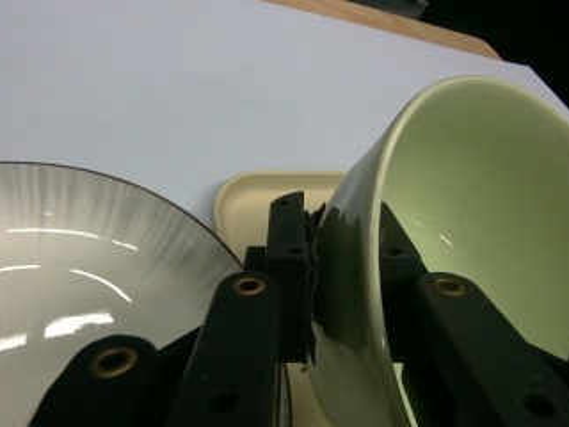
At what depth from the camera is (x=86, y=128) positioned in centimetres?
21.3

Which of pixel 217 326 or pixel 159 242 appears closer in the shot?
pixel 217 326

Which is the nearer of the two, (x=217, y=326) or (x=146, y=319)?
(x=217, y=326)

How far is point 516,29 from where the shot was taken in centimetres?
108.0

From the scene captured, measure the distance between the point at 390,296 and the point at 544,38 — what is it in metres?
1.251

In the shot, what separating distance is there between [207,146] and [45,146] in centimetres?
8.6

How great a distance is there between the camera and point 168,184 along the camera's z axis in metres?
0.213

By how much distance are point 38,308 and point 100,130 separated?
106 mm

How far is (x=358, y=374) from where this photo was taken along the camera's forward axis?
7.6 centimetres

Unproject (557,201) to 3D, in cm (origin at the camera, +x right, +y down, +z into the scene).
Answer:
(11.6, -0.5, 16.2)

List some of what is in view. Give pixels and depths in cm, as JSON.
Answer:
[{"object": "plate", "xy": [47, 267], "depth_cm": 15.8}]

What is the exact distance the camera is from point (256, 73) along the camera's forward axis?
305 millimetres

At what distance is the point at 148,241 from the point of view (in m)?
0.171

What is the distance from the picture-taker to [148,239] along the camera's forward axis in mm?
171

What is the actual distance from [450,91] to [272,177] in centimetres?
12.4

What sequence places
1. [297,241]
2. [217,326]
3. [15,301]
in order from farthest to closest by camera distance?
[15,301] → [297,241] → [217,326]

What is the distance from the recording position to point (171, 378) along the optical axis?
65mm

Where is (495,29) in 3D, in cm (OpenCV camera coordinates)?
(63.1, -55.2, 113.7)
